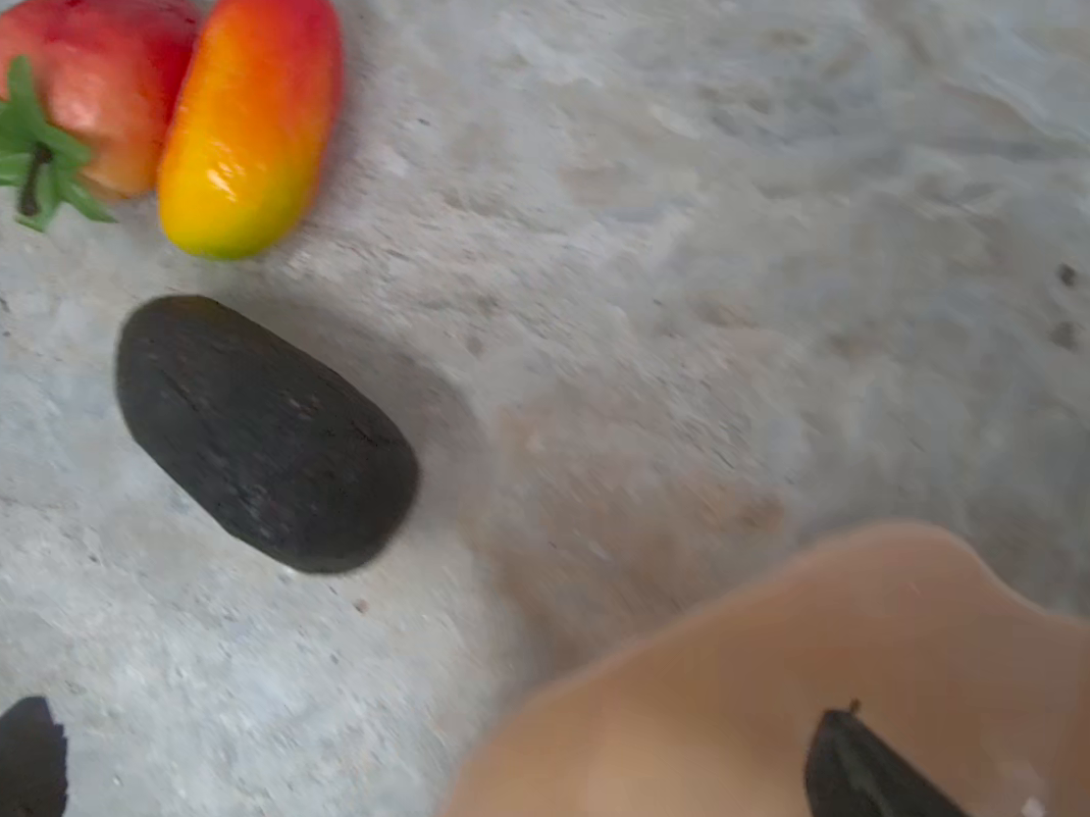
Horizontally in the photo, is the path from the black speckled oval avocado to the strawberry at (86, 55) to the right or to the left?
Answer: left
The mango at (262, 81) is fixed in place; which horizontal direction should the strawberry at (86, 55) be shifted to reach it?
Answer: right
Considering only the vertical axis of the image, is the mango down or up from the black speckled oval avocado?
Answer: up
With respect to the image's vertical axis, is the strawberry at (86, 55) displaced down or up from the black speckled oval avocado?
Answer: up
